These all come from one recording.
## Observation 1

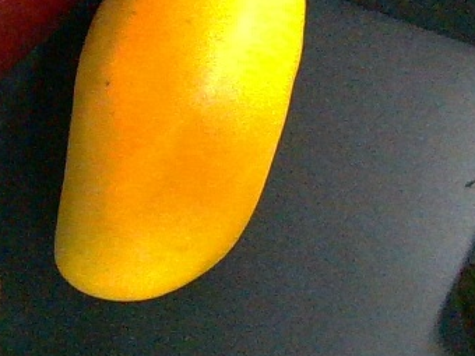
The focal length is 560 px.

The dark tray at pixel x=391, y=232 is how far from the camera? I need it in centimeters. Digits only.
19.5
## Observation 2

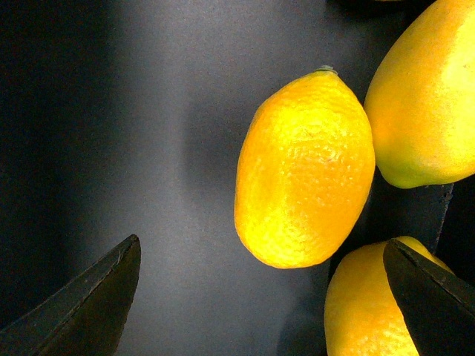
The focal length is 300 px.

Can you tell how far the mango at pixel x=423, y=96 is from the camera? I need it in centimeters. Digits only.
10.0
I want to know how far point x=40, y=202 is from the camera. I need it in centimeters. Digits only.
17.5
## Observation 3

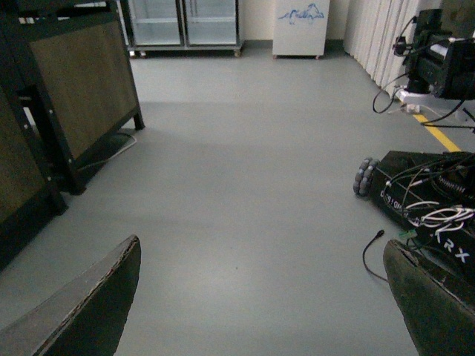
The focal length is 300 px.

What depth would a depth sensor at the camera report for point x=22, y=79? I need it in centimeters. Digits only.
94.6
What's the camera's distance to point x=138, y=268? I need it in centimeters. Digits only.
9.7
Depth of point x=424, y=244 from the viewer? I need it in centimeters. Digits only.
81.6
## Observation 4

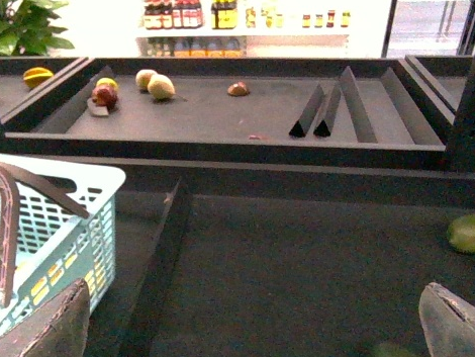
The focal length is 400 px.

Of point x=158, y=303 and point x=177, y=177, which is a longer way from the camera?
point x=177, y=177
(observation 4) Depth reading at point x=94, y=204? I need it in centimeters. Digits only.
50.5
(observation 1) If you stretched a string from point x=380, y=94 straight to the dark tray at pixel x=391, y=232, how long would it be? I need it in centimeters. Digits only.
4.7
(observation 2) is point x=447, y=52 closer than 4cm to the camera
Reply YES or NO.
NO
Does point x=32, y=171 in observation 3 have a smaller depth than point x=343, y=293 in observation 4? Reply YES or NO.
NO
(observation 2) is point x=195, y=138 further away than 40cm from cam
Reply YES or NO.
NO
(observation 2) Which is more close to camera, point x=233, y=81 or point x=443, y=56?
point x=443, y=56
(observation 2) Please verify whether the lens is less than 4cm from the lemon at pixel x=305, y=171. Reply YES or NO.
NO
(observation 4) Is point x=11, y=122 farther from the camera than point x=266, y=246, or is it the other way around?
point x=11, y=122
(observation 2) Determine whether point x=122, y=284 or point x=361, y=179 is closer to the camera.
point x=122, y=284
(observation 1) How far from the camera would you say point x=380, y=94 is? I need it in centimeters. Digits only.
19.1
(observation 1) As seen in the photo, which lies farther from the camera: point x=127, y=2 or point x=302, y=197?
point x=302, y=197
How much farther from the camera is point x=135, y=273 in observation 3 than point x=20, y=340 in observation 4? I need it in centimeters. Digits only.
2.3
